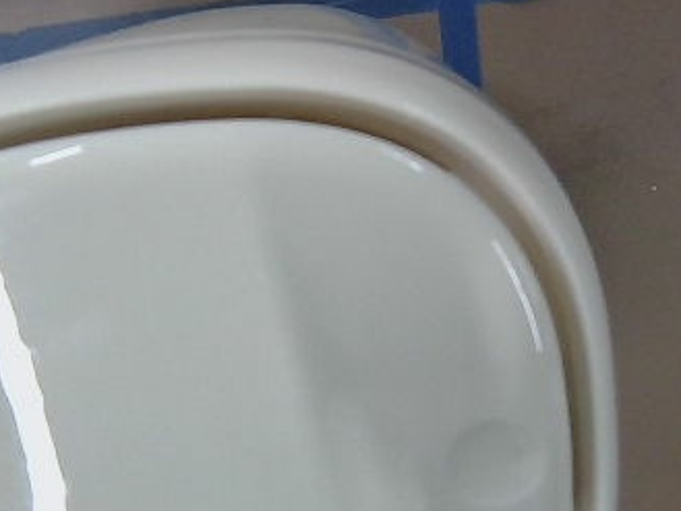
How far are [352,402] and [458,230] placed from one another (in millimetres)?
30

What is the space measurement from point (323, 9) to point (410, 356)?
0.455 ft

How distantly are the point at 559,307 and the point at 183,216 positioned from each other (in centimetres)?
5.6

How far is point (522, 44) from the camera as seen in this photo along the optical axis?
10.06 inches

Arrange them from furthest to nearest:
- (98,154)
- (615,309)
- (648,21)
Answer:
(615,309) > (648,21) > (98,154)

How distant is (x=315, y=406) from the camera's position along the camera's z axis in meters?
0.141

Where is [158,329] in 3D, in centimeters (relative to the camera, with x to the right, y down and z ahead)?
(-2.6, 1.1, 13.7)

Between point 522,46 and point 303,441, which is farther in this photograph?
point 522,46

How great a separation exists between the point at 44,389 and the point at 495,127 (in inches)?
2.95

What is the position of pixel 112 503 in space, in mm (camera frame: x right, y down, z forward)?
(-34, 38, 146)

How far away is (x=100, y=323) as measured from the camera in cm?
13.6

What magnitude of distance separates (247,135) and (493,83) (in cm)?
14.6

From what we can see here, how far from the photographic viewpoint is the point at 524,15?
25.3cm

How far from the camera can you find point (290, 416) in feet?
0.463

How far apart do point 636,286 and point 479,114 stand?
0.162m

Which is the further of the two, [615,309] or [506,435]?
[615,309]

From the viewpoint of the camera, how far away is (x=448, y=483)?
14.5 centimetres

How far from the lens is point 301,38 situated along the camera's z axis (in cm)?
13.4

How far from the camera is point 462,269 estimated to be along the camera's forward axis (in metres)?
0.133

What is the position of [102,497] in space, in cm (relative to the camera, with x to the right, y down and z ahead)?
(-3.6, 3.6, 14.6)

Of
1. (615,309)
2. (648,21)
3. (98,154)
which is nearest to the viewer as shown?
(98,154)

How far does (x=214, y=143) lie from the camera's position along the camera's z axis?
128 millimetres
